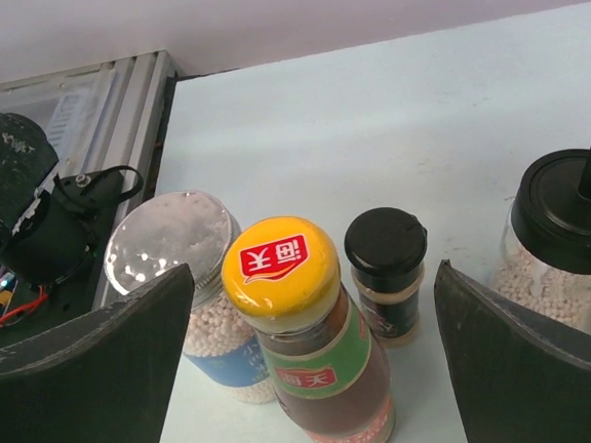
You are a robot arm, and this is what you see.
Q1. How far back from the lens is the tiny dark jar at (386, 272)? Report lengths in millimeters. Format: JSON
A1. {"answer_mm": 210}

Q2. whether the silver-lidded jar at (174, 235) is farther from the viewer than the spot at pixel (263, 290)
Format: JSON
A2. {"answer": true}

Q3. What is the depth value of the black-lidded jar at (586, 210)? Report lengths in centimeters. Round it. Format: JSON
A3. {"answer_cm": 20}

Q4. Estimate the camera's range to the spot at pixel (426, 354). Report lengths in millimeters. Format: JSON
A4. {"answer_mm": 283}

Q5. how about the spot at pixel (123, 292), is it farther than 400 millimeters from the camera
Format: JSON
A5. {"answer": false}

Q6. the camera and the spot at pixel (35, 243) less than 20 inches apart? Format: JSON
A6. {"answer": true}

